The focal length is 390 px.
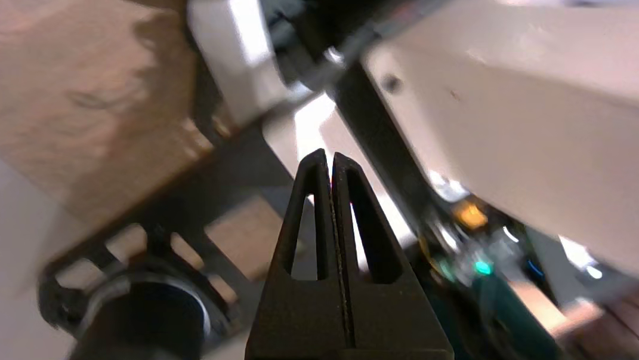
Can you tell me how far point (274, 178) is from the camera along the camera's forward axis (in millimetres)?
285

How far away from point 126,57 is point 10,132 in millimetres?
295

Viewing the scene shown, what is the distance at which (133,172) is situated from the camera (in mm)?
863

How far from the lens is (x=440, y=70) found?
0.226 meters

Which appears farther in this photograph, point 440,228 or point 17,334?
point 17,334

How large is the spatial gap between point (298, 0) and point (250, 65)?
0.102m

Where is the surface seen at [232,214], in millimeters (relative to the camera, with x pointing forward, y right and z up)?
(293, -67, -26)

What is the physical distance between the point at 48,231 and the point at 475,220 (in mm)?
902

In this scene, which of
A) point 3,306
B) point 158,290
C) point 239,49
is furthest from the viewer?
point 3,306

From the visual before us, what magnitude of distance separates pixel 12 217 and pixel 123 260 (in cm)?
67.9

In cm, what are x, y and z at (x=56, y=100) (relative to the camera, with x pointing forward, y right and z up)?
(73.6, -52.5, 16.0)

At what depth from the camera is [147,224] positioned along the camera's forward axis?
0.932 ft

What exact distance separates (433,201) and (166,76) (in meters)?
0.642

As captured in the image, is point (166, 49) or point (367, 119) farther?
point (166, 49)

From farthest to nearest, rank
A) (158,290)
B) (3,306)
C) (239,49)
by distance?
1. (3,306)
2. (239,49)
3. (158,290)

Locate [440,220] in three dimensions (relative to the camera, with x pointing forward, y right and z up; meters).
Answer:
(0.343, 0.104, -0.035)

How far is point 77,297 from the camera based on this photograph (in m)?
0.297

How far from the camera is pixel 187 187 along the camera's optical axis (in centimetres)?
27.8

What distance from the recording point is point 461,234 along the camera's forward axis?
1.178ft

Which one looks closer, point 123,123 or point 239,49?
point 239,49

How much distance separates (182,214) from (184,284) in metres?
0.054

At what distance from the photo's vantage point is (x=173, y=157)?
87.0cm

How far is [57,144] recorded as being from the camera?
2.574 feet
